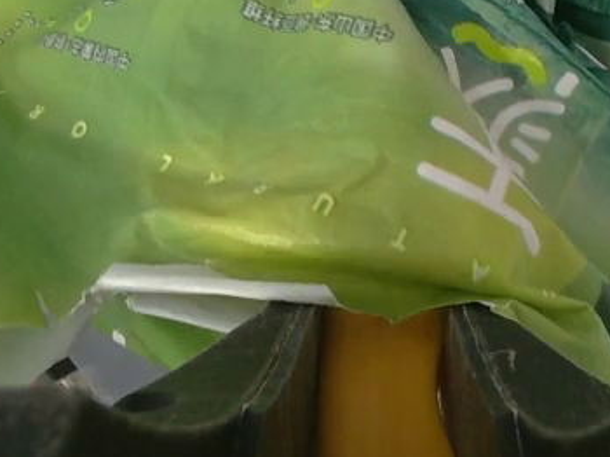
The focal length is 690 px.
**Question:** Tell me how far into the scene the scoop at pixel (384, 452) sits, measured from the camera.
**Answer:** About 10.0 centimetres.

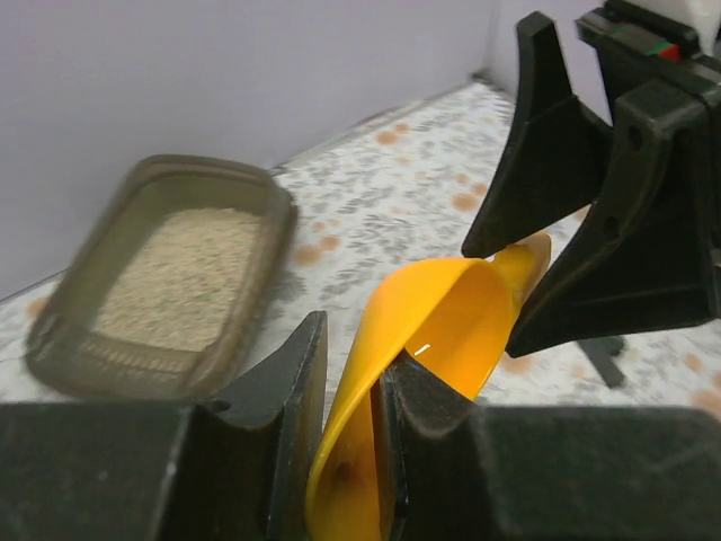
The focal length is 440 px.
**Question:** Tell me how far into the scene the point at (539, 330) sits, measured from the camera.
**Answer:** About 19.2 centimetres.

